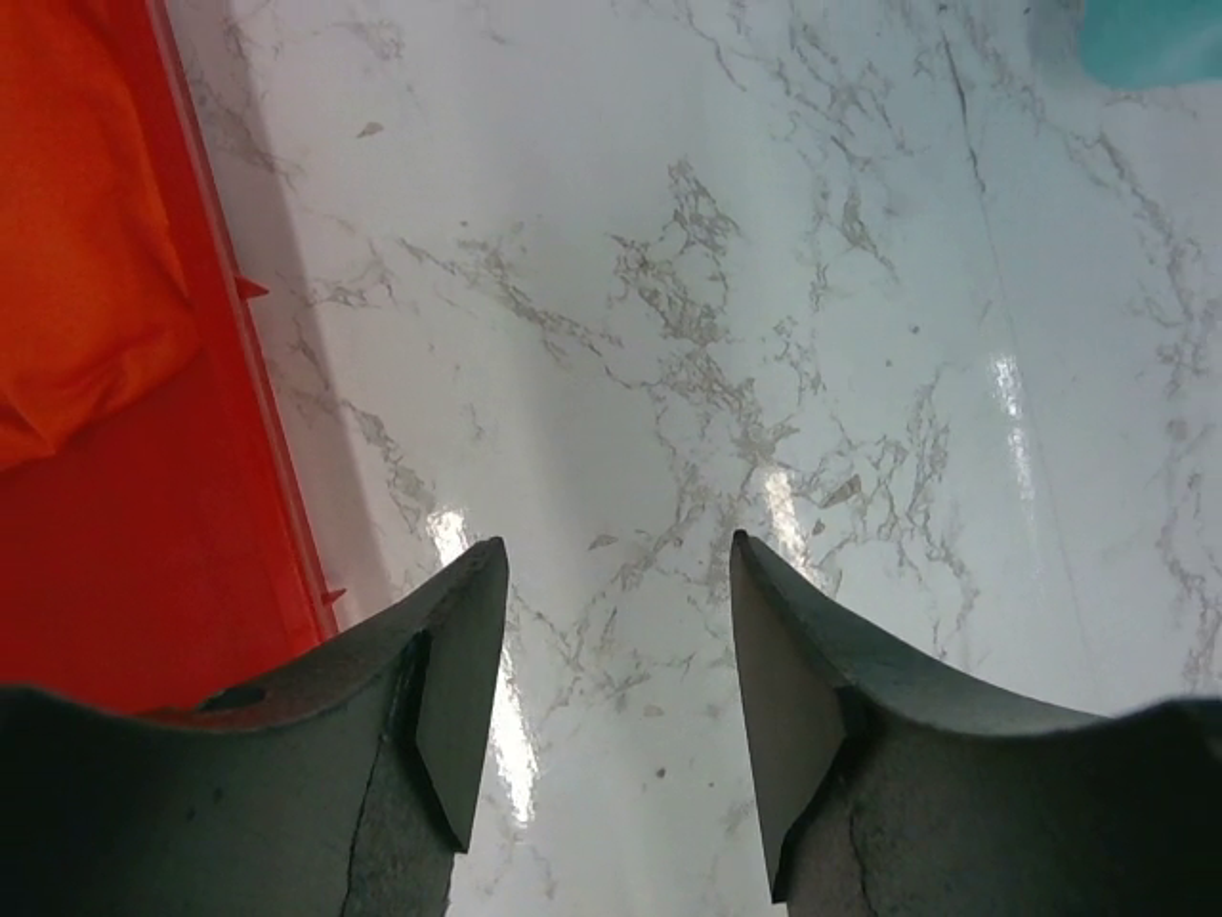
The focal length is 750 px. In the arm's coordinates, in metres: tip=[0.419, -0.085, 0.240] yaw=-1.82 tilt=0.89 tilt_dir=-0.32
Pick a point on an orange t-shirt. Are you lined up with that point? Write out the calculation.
Orange t-shirt: at (84, 287)
Spot straight below the gripper: (581, 501)
Gap right in the image ≈ -0.208 m
Gap up in the image ≈ 0.092 m
Image right, in the arm's axes = (cos(yaw), sin(yaw)) = (cos(-1.82), sin(-1.82)) = (-0.247, -0.969)
Image up, in the arm's axes = (-sin(yaw), cos(yaw)) = (0.969, -0.247)
Move = gap right × image right + gap up × image up = -0.208 × (-0.247, -0.969) + 0.092 × (0.969, -0.247) = (0.141, 0.179) m
Goal = tip + move = (0.419, -0.085) + (0.141, 0.179) = (0.560, 0.094) m
Distance to move = √(0.141² + 0.179²) = 0.228 m
Lined up (within 0.02 m)? 0.228 ≥ 0.02, so no
